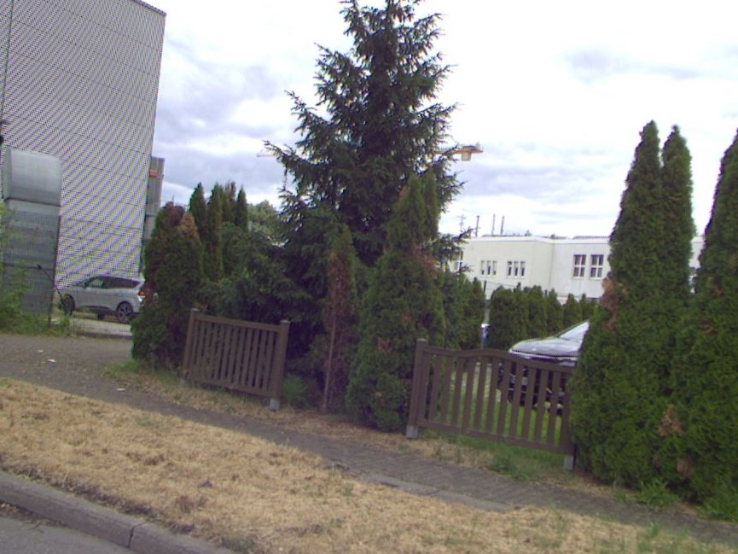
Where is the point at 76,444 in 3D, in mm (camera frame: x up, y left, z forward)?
(-1312, 2386, 6802)

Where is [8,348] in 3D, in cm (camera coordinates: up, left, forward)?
(-132, 683, 1594)

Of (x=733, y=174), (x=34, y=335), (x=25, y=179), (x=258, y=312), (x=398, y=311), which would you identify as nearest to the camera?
(x=733, y=174)

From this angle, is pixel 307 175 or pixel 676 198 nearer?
pixel 676 198

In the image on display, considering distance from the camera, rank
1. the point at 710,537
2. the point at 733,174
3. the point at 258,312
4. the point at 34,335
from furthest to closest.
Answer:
1. the point at 34,335
2. the point at 258,312
3. the point at 733,174
4. the point at 710,537

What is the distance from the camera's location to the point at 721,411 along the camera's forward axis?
299 inches

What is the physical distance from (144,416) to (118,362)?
6.96 metres

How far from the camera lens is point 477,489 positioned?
7.65 metres

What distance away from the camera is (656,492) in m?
7.77

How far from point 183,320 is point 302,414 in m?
3.26

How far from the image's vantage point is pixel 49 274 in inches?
810

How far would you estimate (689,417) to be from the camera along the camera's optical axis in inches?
304

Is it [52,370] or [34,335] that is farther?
[34,335]

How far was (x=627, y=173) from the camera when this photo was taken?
28.2ft

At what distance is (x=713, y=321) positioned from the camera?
25.7 ft

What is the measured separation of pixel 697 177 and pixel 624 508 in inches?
131

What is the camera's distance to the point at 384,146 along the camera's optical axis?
1326 centimetres

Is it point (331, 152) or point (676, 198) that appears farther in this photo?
point (331, 152)

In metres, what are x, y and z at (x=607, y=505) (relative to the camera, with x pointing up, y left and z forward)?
(-2.03, -2.21, 7.66)

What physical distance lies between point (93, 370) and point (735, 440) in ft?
33.2

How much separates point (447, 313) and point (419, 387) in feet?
9.63

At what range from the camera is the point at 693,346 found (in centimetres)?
792

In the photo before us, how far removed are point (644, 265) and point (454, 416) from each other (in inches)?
152
